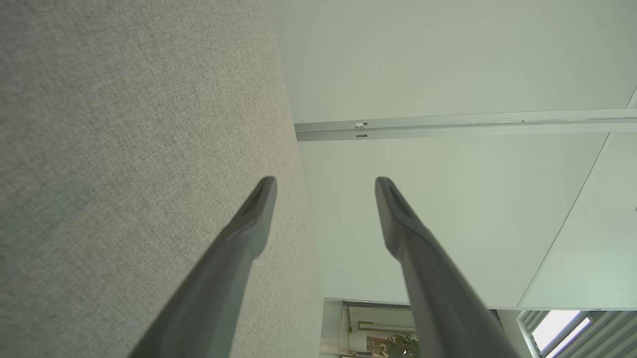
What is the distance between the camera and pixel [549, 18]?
around 47.7 centimetres

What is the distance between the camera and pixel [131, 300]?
around 12.6 centimetres

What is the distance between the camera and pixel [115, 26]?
around 11.8 centimetres

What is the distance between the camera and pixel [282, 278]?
around 33.9 centimetres

